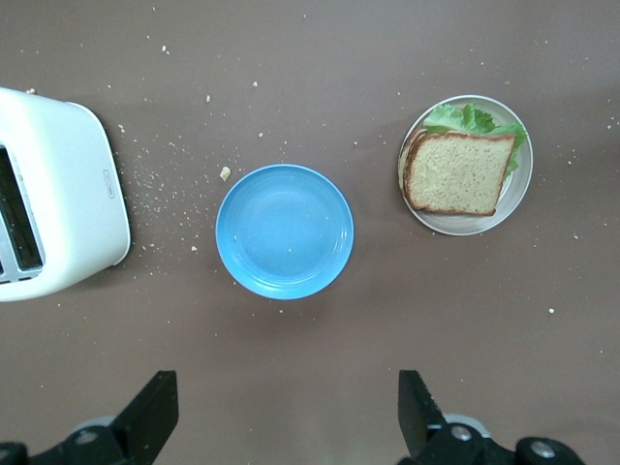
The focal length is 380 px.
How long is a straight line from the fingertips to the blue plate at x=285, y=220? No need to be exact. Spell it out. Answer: Sixteen inches.
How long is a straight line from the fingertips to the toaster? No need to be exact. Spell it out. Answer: Fourteen inches.
